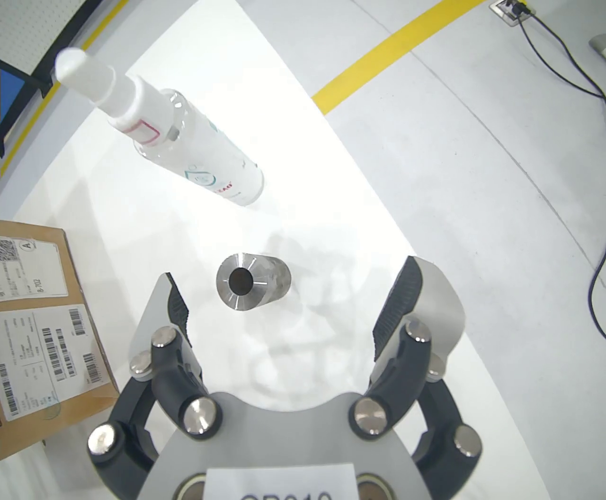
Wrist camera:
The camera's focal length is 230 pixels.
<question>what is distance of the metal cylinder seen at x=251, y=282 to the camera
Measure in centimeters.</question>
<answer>~14.4 centimeters</answer>
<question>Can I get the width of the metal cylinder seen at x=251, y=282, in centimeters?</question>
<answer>~3.3 centimeters</answer>
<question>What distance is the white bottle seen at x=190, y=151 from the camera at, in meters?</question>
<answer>~0.126 meters</answer>
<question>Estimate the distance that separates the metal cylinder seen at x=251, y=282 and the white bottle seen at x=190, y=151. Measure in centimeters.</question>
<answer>~8.4 centimeters</answer>
